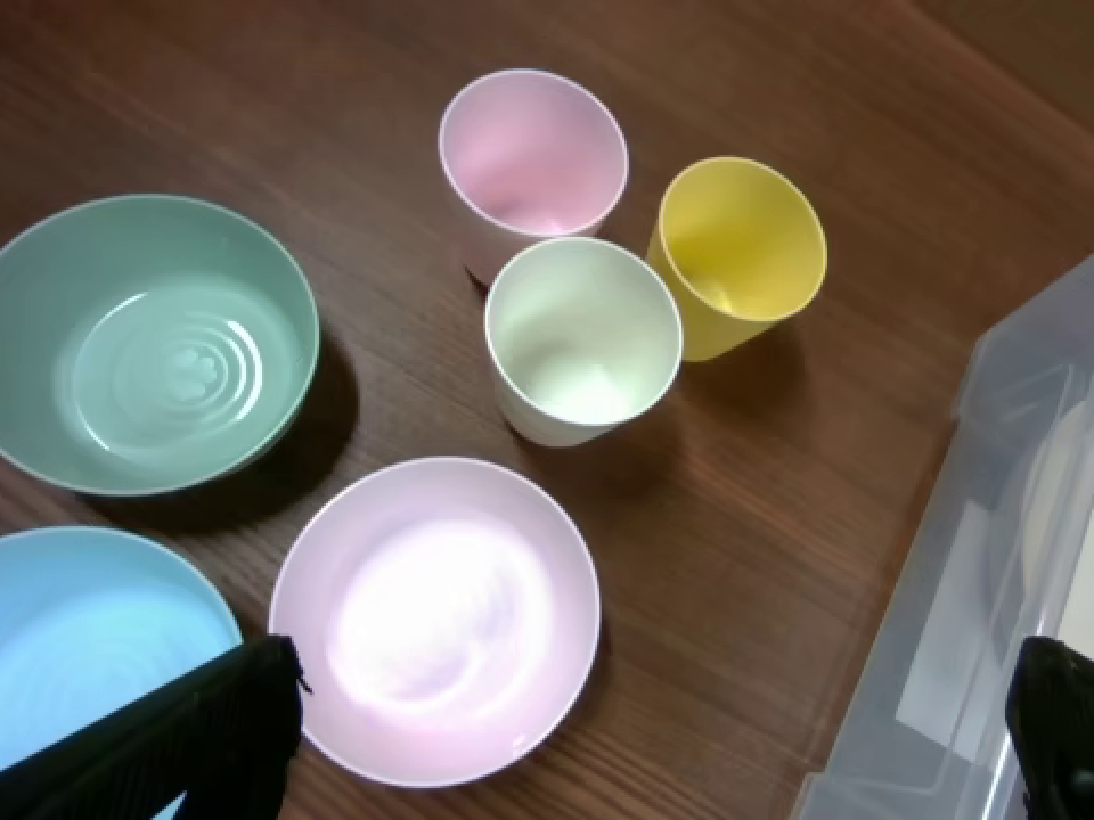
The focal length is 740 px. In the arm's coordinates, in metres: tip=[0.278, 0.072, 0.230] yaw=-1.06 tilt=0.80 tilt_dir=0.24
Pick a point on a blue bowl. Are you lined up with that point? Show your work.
Blue bowl: pixel (78, 616)
Spot straight below the gripper: (509, 651)
Error right in the image ≈ -0.163 m
Error up in the image ≈ 0.011 m
Image right, in the arm's axes = (cos(yaw), sin(yaw)) = (cos(-1.06), sin(-1.06)) = (0.489, -0.872)
Image up, in the arm's axes = (-sin(yaw), cos(yaw)) = (0.872, 0.489)
Move = error right · image right + error up · image up = -0.163 · (0.489, -0.872) + 0.011 · (0.872, 0.489) = (-0.070, 0.148) m
New position = tip + move = (0.278, 0.072) + (-0.070, 0.148) = (0.208, 0.220) m
Length of the move = √((-0.070)² + 0.148²) = 0.164 m
Lined up (within 0.02 m)? 0.164 ≥ 0.02, so no
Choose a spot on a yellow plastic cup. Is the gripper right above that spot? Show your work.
Yellow plastic cup: pixel (737, 247)
Spot straight below the gripper: (509, 651)
Error right in the image ≈ 0.096 m
Error up in the image ≈ 0.193 m
Image right, in the arm's axes = (cos(yaw), sin(yaw)) = (cos(-1.06), sin(-1.06)) = (0.489, -0.872)
Image up, in the arm's axes = (-sin(yaw), cos(yaw)) = (0.872, 0.489)
Move = error right · image right + error up · image up = 0.096 · (0.489, -0.872) + 0.193 · (0.872, 0.489) = (0.215, 0.011) m
New position = tip + move = (0.278, 0.072) + (0.215, 0.011) = (0.493, 0.083) m
Length of the move = √(0.215² + 0.011²) = 0.215 m
Lined up (within 0.02 m)? 0.215 ≥ 0.02, so no
